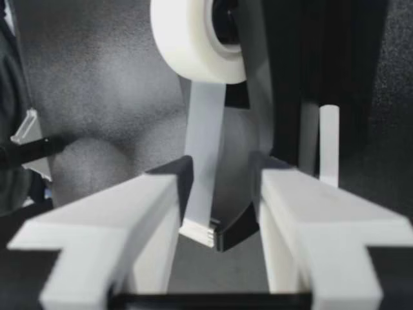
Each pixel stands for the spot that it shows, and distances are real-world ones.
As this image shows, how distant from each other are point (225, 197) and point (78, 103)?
211 millimetres

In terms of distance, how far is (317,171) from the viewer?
203mm

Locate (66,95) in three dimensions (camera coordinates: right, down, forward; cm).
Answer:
(-11.7, -5.5, 34.9)

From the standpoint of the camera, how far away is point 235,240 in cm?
16.9

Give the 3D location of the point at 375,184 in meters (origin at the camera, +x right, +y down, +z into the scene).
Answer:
(0.077, 0.011, 0.184)

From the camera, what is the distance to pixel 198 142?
16.6 centimetres

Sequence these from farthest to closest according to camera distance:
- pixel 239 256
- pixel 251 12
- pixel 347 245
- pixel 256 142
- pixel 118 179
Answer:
1. pixel 118 179
2. pixel 239 256
3. pixel 256 142
4. pixel 251 12
5. pixel 347 245

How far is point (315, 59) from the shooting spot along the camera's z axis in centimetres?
17.5

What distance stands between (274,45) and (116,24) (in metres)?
0.160

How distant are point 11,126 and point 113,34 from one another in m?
0.450

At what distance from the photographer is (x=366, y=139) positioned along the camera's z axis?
0.593ft

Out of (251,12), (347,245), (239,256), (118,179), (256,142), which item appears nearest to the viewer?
(347,245)

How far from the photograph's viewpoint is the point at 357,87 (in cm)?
17.6

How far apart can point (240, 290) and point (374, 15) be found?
18.5 centimetres

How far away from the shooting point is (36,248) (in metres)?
0.062

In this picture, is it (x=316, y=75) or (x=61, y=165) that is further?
(x=61, y=165)

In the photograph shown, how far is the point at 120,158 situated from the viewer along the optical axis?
0.323 meters

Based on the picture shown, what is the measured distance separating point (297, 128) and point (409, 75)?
0.154 ft

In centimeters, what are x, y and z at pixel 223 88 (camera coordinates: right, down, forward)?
(0.7, -2.8, 16.1)

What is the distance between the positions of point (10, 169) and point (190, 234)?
266 mm

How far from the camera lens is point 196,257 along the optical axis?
0.294 m

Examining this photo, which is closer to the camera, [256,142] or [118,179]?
[256,142]
